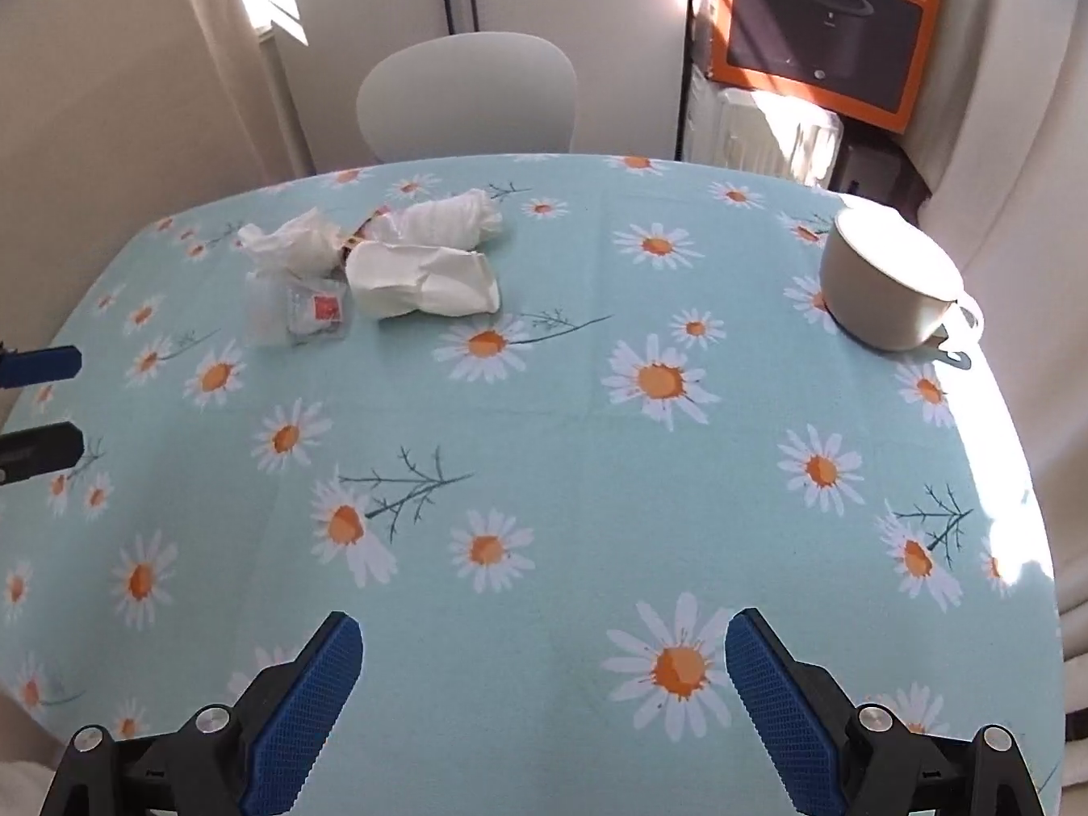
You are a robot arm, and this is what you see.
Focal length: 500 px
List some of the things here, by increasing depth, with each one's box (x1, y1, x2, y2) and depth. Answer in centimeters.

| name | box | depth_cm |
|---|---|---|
| white mug | [821, 202, 985, 352] | 22.6 |
| crumpled white tissue | [345, 241, 500, 318] | 27.3 |
| clear plastic packet | [245, 270, 349, 346] | 27.7 |
| crumpled white tissue | [236, 208, 350, 278] | 29.2 |
| crumpled white tissue | [364, 189, 502, 251] | 31.0 |
| white chair | [357, 31, 576, 162] | 65.0 |
| white radiator | [684, 68, 843, 187] | 68.0 |

